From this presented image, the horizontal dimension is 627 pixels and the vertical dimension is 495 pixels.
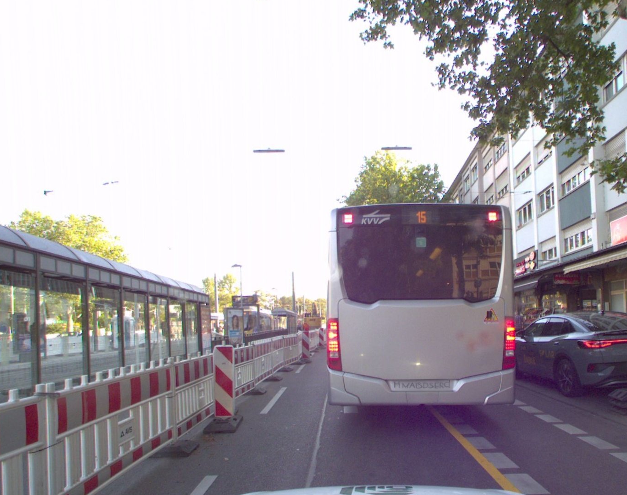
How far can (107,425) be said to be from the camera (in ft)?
13.0

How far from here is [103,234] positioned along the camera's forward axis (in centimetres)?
6854

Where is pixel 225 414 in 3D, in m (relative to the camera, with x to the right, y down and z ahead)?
(-1.27, 2.44, 6.50)

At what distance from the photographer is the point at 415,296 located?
567cm

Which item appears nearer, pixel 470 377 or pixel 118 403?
pixel 118 403

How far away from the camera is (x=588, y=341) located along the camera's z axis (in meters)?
7.12

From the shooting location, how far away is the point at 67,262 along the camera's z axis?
8.30 m

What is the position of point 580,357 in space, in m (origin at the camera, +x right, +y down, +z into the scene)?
(4.79, 1.90, 7.21)

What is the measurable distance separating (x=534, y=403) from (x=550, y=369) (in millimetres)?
1366

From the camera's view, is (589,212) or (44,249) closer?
(44,249)

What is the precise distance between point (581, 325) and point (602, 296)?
12.0 meters

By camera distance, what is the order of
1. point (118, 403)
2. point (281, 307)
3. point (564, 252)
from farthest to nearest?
point (281, 307) → point (564, 252) → point (118, 403)

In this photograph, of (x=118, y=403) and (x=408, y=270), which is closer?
(x=118, y=403)

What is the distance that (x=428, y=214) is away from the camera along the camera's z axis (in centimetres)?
589

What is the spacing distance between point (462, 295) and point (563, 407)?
10.8 ft

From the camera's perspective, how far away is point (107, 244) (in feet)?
211

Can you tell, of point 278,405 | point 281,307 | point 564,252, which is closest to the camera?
point 278,405

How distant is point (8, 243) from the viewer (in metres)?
6.85

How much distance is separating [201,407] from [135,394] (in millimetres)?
2103

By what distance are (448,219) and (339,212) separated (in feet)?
4.71

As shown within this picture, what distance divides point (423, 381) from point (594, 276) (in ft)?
54.1

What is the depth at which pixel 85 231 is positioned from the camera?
68279mm

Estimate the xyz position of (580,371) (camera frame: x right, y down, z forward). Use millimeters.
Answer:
(4797, 2139, 7188)
